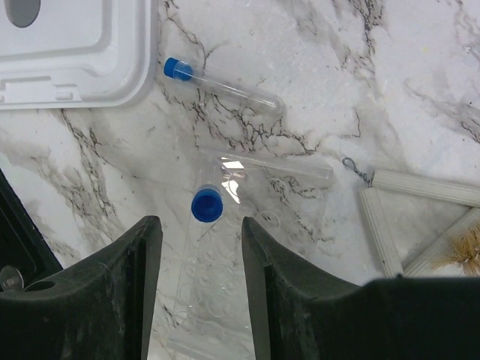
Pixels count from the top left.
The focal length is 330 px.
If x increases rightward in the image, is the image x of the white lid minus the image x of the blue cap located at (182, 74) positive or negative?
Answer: negative
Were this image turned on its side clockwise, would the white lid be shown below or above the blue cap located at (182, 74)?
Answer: above
